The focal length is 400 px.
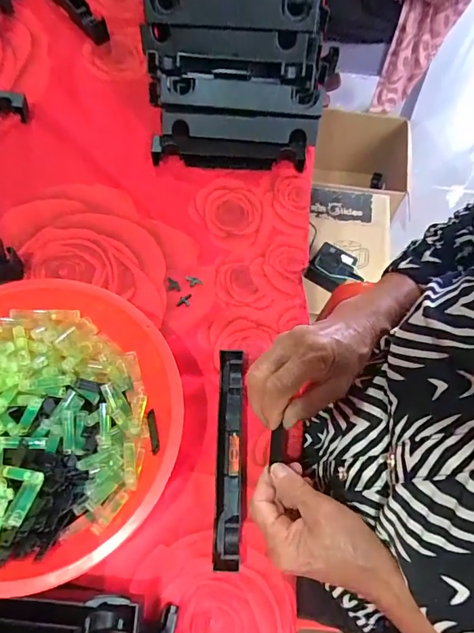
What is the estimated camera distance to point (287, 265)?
1.604 ft

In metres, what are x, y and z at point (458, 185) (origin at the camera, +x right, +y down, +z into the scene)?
(1.209, -0.706, 2.286)

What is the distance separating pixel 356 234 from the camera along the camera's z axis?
907 millimetres

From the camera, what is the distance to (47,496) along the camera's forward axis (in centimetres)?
32.8

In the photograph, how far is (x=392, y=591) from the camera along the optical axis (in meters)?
0.252

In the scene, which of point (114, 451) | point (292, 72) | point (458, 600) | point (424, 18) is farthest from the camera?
point (424, 18)

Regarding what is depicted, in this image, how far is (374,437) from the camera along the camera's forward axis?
317 mm

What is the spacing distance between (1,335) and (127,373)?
4.65 inches

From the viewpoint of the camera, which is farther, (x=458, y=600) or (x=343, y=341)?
(x=343, y=341)

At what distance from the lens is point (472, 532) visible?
0.192 meters

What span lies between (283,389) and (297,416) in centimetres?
4.3

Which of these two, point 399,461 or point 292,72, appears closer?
point 399,461

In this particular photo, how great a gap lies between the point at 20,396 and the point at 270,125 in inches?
16.73

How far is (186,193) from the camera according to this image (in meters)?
0.533

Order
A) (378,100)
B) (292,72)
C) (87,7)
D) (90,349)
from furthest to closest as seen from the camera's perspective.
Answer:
(378,100), (87,7), (292,72), (90,349)

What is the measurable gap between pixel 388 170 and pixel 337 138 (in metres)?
0.207

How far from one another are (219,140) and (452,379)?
0.424m

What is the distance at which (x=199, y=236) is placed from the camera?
1.677ft

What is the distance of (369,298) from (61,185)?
0.414m

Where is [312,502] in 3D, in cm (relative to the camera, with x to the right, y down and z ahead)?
(5.6, 13.7, 28.4)

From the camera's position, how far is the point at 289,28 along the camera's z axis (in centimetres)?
49.9

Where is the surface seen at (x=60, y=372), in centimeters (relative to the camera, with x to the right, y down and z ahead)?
(-16.4, 5.3, 37.1)

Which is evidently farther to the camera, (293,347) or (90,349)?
(90,349)
